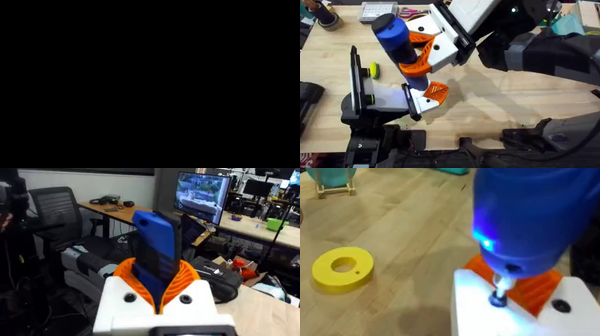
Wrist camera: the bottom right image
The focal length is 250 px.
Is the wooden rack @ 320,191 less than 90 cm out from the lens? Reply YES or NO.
YES
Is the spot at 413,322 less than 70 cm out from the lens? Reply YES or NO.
YES
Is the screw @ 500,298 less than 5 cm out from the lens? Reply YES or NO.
NO
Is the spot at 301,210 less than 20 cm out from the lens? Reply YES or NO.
NO
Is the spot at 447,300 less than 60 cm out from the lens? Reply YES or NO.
YES
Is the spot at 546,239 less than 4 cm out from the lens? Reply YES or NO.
NO
